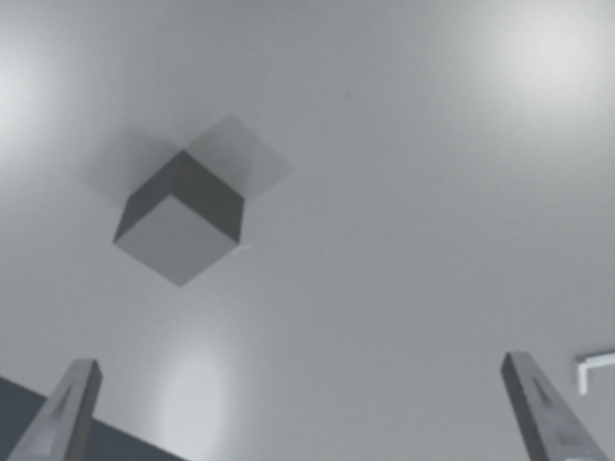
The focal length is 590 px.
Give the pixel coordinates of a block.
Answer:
(181, 220)

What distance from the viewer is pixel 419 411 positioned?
0.335m

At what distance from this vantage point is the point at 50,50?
0.193 meters

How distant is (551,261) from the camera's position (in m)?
0.257

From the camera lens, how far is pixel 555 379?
0.315m

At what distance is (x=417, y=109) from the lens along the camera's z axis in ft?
0.683

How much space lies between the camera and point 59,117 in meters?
0.209

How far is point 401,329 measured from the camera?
28.7 centimetres
